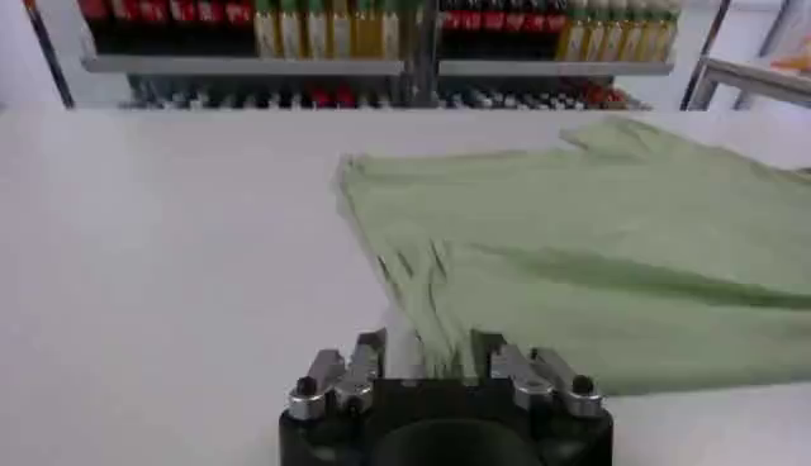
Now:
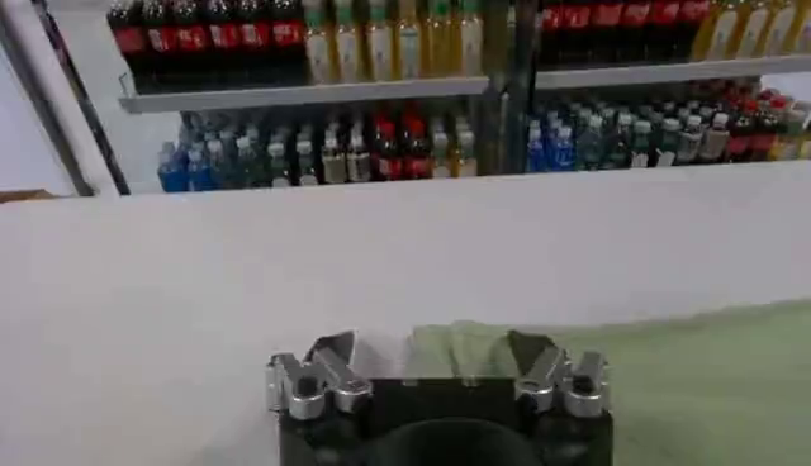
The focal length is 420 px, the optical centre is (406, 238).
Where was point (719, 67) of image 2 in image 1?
[574, 67]
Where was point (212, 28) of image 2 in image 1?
[172, 3]
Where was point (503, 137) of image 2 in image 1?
hidden
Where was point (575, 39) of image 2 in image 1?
[470, 38]
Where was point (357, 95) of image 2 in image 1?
[297, 70]
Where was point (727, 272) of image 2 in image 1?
[498, 148]
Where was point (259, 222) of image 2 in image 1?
[248, 124]
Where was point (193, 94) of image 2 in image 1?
[150, 59]
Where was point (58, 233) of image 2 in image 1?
[118, 125]
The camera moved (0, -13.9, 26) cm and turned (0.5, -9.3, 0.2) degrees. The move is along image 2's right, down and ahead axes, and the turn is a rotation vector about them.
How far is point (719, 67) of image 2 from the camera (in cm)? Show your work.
Same point in image 1: (574, 67)
Lens distortion: small
With the camera's turn undone = (574, 67) rotated by (-0.5, 9.3, -0.2) degrees = (658, 56)
Parallax in x = 658 − 719 = -61 px
Pixels from centre = 658 − 406 = 252 px
Depth = (focal length × move right − pixels from centre × move ahead) ÷ parallax = (420 × 0 − 252 × 26) ÷ (-61) = (0 − 6552) ÷ (-61) = -6552 ÷ (-61) = 107.4 cm
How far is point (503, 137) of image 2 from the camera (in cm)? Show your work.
Same point in image 1: hidden, so can't triangulate
Depth by eye ≈ 103.6 cm
